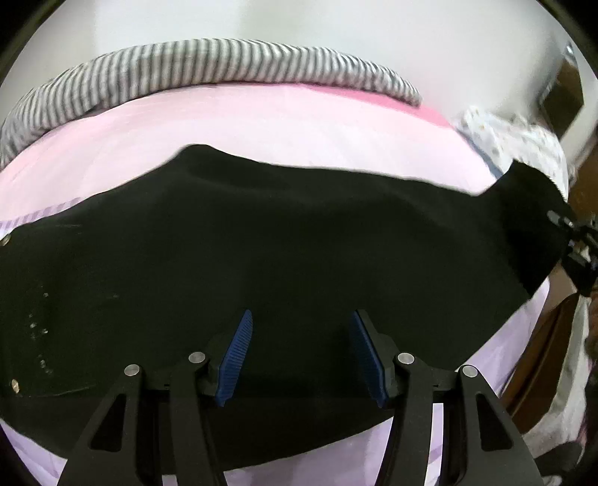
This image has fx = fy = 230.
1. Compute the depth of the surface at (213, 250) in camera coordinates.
5 inches
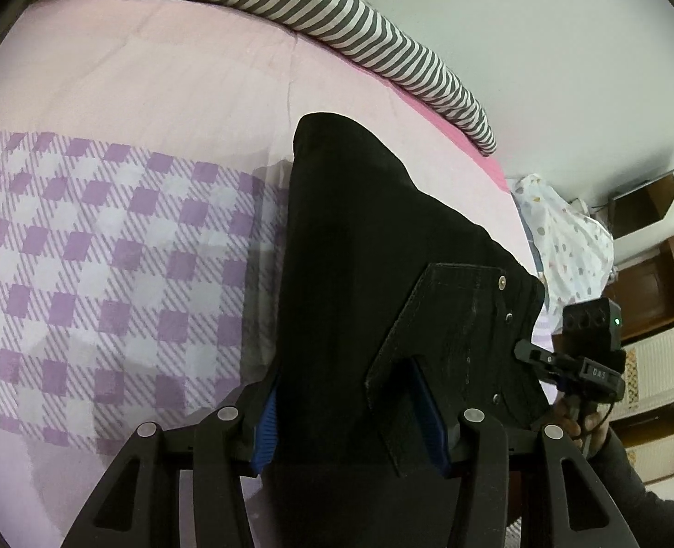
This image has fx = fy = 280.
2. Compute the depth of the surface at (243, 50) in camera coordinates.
7 inches
